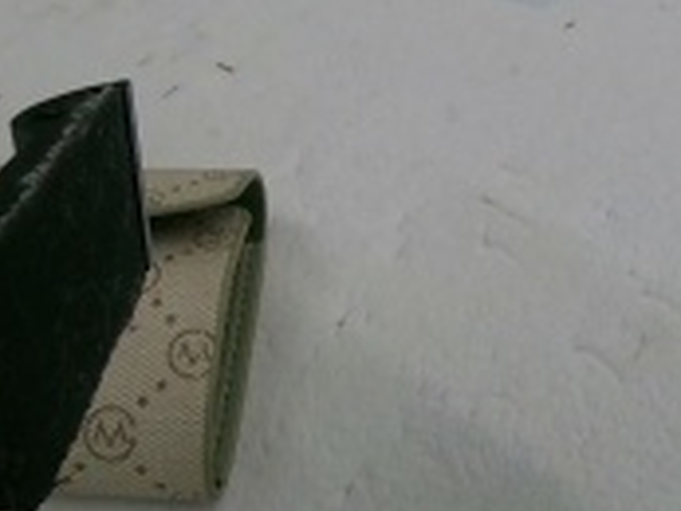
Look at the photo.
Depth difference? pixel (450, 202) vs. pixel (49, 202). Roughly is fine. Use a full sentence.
Seen from the camera, pixel (450, 202) lies further off than pixel (49, 202) by about 101 mm.

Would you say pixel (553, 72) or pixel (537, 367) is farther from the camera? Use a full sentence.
As for pixel (553, 72) and pixel (537, 367), the farther away is pixel (553, 72).

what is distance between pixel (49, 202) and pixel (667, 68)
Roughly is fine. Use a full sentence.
Pixel (667, 68) lies at a distance from pixel (49, 202) of about 169 mm.

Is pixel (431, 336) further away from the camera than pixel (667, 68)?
no

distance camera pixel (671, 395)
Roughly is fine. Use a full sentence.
From the viewpoint of this photo, pixel (671, 395) is 157 mm away.

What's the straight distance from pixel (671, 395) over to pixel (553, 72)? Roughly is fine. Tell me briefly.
From pixel (671, 395) to pixel (553, 72) it is 88 mm.

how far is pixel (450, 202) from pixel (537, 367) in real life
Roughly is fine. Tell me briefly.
The straight-line distance between pixel (537, 367) and pixel (450, 202) is 42 mm.

